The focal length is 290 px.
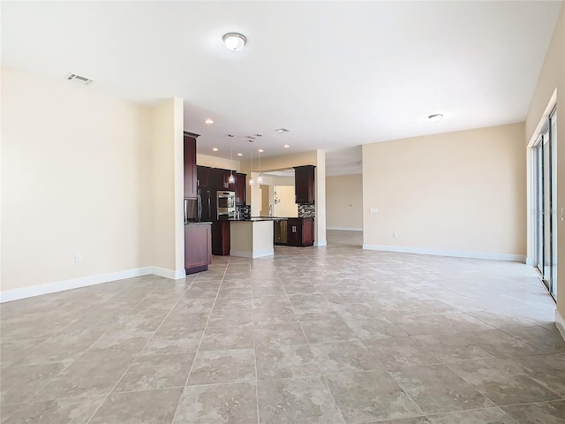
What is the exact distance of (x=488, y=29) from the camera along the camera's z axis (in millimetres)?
2910

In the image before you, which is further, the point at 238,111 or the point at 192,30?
the point at 238,111

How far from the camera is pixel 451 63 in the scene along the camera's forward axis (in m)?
3.57

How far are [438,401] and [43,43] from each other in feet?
15.7

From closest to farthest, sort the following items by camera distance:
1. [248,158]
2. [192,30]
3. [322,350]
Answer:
[322,350]
[192,30]
[248,158]

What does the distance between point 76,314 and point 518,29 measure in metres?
5.62

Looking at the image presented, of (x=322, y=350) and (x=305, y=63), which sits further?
(x=305, y=63)

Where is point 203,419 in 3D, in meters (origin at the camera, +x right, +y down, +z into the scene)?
(-0.44, 1.15, 1.58)

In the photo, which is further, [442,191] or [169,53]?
[442,191]

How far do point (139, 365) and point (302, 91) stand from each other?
4009 mm

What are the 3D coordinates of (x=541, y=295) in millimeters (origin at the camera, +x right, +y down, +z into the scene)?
(3453, 1112, 3805)

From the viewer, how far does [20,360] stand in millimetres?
2211

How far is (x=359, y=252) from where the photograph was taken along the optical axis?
7652 millimetres

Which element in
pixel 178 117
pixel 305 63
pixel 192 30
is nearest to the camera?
pixel 192 30

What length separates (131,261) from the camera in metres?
4.94

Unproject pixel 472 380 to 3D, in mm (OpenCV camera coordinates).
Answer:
(1288, 1139, 1934)

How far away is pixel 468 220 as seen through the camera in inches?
264

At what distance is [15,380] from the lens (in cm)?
196

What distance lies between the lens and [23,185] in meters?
3.77

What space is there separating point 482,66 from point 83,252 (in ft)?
20.3

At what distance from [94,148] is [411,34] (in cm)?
464

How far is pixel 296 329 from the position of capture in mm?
2785

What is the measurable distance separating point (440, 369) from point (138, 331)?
8.60 feet
